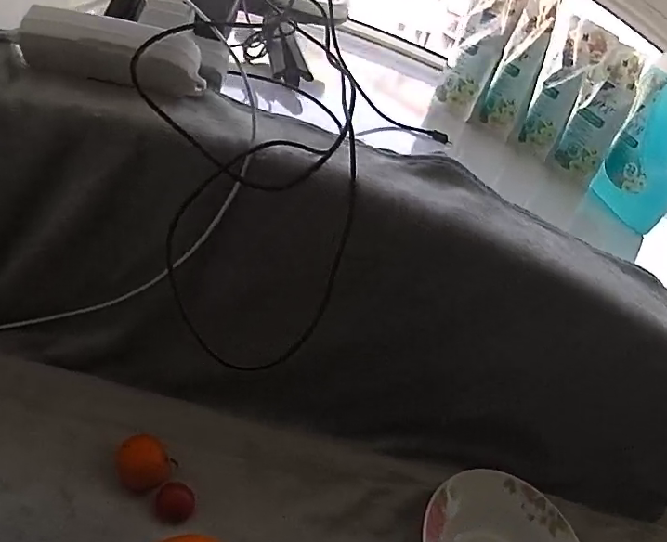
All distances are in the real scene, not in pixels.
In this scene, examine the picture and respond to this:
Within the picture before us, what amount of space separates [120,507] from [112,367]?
0.135 m

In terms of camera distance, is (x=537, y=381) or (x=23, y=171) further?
(x=537, y=381)

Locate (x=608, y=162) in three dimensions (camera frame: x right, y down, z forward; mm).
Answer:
(410, -172, 761)

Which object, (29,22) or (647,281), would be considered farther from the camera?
(647,281)

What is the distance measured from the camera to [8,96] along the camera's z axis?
313 mm

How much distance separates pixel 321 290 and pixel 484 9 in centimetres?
53.7

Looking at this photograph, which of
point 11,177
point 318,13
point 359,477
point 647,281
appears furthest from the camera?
point 318,13

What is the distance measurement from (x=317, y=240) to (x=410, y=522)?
0.717 feet

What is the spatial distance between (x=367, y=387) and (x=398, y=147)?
8.24 inches

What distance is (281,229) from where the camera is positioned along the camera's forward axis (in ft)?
1.230

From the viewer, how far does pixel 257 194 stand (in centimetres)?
36.0

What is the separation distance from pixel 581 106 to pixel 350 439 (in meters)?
0.590

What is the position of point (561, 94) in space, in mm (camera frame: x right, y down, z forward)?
(327, -252, 727)

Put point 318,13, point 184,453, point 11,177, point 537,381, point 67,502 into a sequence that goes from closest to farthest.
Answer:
point 67,502 → point 11,177 → point 184,453 → point 537,381 → point 318,13

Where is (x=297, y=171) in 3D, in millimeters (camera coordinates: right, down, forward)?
(-20, -63, 358)

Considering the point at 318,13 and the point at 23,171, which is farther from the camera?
the point at 318,13

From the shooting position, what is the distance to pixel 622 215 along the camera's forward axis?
738mm

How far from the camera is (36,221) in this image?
0.354m

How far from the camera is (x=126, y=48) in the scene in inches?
13.13

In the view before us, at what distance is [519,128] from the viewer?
0.760m

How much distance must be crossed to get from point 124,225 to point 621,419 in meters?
0.459

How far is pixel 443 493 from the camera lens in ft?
1.319

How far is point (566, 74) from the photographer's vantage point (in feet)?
2.371
